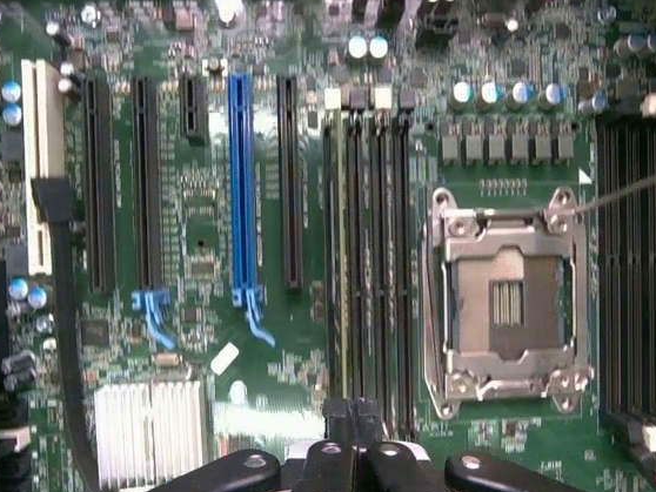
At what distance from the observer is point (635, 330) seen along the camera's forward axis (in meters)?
0.211

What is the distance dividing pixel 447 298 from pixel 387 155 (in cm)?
6.9

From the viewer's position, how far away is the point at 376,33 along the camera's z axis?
20.8cm

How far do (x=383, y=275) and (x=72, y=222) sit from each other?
133 millimetres

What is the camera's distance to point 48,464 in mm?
198

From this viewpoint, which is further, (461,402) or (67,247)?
(461,402)

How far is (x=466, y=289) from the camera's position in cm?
20.6

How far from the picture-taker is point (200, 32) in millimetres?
203

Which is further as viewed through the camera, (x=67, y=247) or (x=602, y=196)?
(x=602, y=196)

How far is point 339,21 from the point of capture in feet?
0.679

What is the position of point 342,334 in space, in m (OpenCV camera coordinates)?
(0.006, 0.039, 0.203)

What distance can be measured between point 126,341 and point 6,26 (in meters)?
0.145

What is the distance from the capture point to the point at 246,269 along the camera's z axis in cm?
19.5

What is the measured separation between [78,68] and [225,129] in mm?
67

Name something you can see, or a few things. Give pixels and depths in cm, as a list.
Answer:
- empty processor socket (509, 303): 20.8 cm

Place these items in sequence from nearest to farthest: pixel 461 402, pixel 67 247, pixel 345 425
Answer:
pixel 345 425, pixel 67 247, pixel 461 402

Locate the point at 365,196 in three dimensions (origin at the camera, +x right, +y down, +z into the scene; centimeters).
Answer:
(1.6, -2.2, 20.5)

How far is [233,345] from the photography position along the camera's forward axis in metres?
0.202
